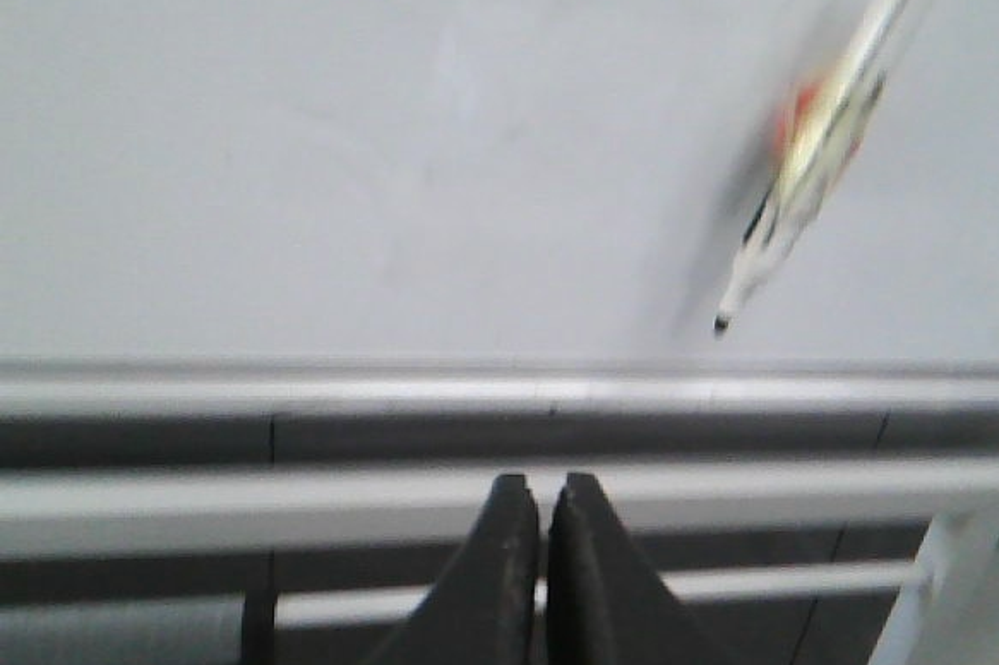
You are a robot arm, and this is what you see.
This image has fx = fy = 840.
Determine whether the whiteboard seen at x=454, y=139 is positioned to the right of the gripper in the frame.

no

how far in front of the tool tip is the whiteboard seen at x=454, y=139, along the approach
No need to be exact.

roughly 15 cm

